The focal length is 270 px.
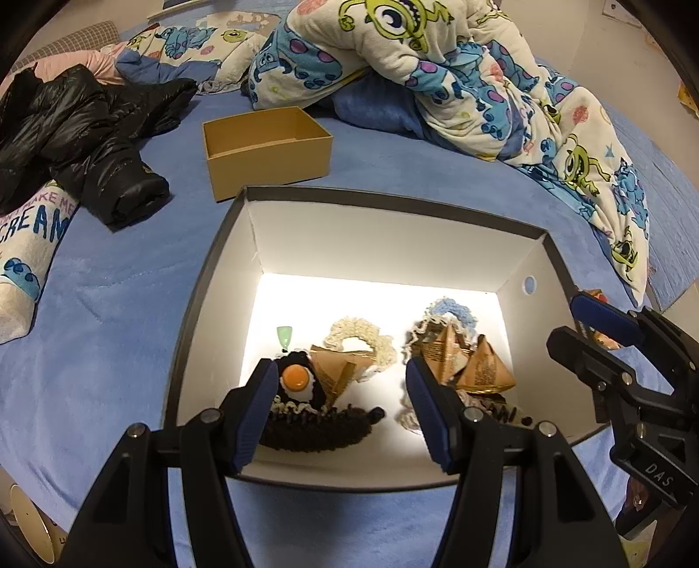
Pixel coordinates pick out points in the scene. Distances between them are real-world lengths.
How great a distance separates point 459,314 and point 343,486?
0.236m

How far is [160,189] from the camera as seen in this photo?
12.90 inches

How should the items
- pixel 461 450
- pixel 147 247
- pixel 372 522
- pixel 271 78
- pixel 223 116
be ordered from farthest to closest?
pixel 223 116 > pixel 271 78 > pixel 147 247 > pixel 372 522 > pixel 461 450

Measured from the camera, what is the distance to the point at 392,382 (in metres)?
0.244

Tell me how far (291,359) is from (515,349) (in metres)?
0.251

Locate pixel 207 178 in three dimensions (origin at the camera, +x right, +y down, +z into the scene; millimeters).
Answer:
(-238, -201, 399)

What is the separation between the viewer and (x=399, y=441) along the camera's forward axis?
0.213 meters

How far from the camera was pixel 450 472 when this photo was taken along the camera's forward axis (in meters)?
0.061

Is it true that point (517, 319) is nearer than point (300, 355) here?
No

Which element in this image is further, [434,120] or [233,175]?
[434,120]

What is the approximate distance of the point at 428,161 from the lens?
0.499 meters

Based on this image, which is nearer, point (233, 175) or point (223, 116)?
point (233, 175)

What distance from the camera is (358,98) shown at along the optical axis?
0.498 m

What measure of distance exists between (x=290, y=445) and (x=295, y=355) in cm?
8.4

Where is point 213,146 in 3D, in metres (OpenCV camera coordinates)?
(-0.256, -0.290, 0.431)

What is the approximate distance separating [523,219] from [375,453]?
49.1 centimetres

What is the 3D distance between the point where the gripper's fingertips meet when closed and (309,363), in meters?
0.108

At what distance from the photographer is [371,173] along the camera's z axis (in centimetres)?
44.6

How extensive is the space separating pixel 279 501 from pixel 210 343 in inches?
5.80

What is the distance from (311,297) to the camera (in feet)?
0.942

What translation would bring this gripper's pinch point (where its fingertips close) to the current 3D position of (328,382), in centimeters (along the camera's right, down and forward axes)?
(-1.1, 3.7, 7.4)

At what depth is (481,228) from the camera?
0.745 ft

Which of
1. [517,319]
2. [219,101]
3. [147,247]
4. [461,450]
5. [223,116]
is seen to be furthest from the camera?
[219,101]

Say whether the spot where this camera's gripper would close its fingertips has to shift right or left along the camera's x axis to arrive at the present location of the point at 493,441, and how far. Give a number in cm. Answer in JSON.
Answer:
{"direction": "right", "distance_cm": 4.4}

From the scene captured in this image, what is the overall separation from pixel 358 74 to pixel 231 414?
0.670 meters

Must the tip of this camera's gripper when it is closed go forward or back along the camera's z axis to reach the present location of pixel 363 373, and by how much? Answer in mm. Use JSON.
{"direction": "forward", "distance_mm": 111}

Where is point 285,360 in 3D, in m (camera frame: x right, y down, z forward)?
(-0.053, 0.062, 0.237)
